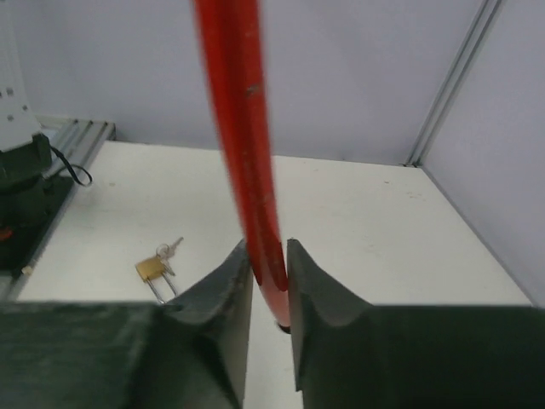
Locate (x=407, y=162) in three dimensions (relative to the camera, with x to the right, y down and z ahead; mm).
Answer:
(348, -116, 860)

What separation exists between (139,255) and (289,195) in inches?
11.01

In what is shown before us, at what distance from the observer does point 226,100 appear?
66 millimetres

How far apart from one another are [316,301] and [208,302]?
0.03 m

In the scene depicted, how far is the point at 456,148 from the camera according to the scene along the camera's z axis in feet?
2.38

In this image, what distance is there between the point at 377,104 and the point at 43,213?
0.68 meters

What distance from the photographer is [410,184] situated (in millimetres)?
718

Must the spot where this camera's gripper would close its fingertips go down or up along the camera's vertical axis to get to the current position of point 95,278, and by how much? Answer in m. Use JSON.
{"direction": "down", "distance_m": 0.071}

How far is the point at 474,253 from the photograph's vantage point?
57.3 centimetres

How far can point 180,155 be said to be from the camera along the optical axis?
654mm

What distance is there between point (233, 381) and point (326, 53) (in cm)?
70.4

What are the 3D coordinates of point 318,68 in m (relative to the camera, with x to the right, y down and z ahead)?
(0.092, -0.288, 0.688)

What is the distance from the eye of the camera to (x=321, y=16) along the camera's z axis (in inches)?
24.56

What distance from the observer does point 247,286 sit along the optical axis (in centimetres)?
9.1

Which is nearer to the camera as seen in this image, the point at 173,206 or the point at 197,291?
the point at 197,291

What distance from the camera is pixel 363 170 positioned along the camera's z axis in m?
0.73

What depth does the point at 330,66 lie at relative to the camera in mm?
688

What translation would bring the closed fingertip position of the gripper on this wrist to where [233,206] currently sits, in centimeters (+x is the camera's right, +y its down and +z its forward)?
(-6.6, -1.8, 41.0)

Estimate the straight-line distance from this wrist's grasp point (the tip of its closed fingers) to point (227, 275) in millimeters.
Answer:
52

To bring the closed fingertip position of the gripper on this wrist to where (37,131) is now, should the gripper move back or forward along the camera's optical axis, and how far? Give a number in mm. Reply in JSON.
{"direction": "forward", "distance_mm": 229}

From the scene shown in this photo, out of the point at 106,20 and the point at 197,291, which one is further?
the point at 106,20

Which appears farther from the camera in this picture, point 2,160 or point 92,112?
point 92,112

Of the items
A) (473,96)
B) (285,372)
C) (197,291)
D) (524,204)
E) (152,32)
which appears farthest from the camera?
(473,96)

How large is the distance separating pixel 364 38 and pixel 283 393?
64.0 cm

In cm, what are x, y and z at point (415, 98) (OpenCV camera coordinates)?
(32.6, -24.8, 75.5)

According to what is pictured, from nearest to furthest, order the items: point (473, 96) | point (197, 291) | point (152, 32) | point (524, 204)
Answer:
1. point (197, 291)
2. point (524, 204)
3. point (152, 32)
4. point (473, 96)

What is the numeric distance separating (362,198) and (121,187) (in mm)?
437
